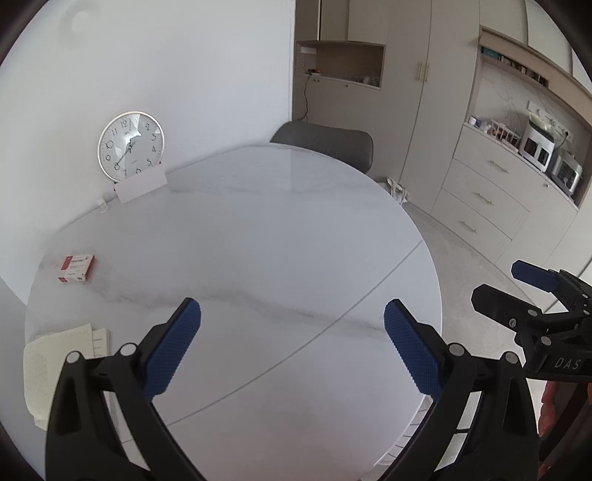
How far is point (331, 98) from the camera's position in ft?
6.622

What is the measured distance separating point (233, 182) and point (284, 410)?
0.651 meters

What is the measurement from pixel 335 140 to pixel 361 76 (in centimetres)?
157.8

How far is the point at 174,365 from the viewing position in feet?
0.263

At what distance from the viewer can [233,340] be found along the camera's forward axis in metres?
0.358

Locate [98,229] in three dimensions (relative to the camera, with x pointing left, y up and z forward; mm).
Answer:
(625, 37, 543)

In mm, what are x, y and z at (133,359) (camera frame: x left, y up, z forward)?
(59, -44, 61)

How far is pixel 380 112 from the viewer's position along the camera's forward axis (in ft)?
5.576

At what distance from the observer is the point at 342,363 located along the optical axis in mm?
332

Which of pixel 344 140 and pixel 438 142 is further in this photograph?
pixel 438 142

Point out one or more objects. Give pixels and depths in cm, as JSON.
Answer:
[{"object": "worktop", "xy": [259, 241], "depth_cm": 52.9}, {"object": "grey chair", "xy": [326, 143], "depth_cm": 92.0}, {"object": "round wall clock", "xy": [130, 146], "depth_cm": 58.6}, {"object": "white card", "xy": [141, 188], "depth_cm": 65.2}]

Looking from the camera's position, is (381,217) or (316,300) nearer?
(316,300)

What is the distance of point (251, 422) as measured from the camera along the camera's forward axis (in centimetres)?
25.9

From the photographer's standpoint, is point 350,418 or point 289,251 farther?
point 289,251

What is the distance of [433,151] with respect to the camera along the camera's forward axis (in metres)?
1.493

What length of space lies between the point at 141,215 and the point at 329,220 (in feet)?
1.844

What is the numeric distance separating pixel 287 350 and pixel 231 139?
85.4cm

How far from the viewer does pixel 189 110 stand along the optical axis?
2.229 ft
